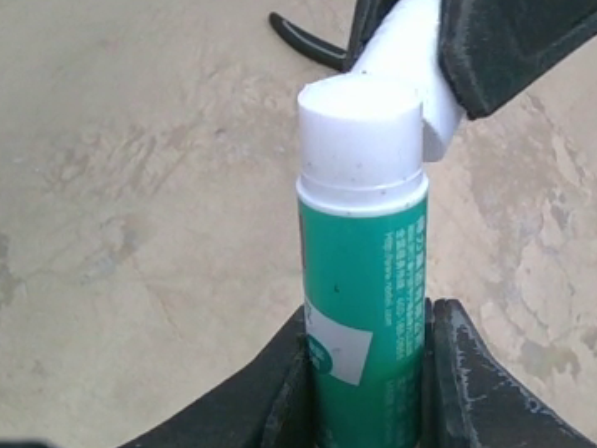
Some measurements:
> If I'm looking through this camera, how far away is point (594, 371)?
Looks like 48.2 centimeters.
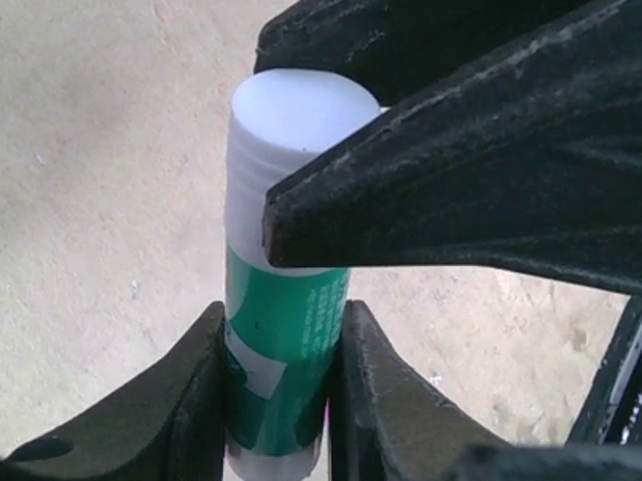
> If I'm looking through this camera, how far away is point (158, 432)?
Looks like 8.2 centimeters.
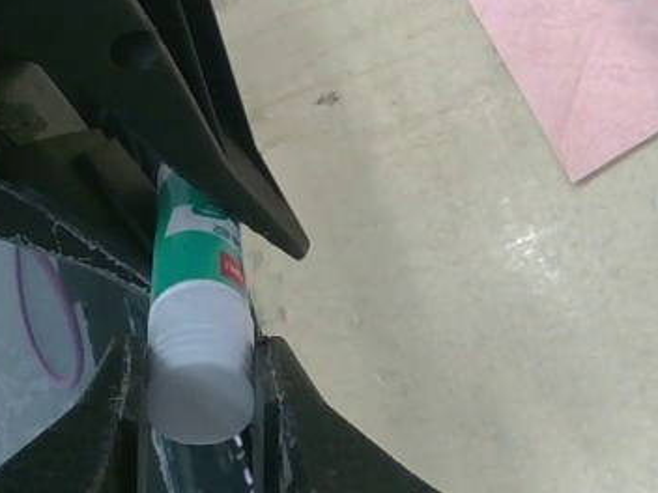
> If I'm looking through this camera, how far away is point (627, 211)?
Looks like 33.1 centimeters.
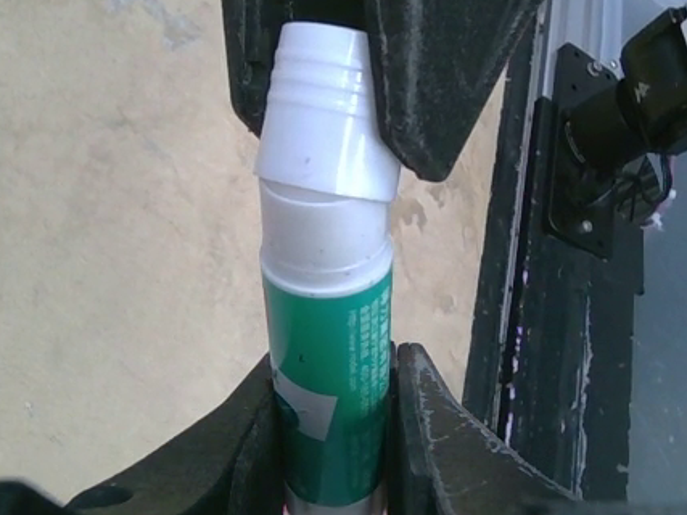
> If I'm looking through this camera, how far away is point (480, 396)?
Looks like 45.6 centimeters.
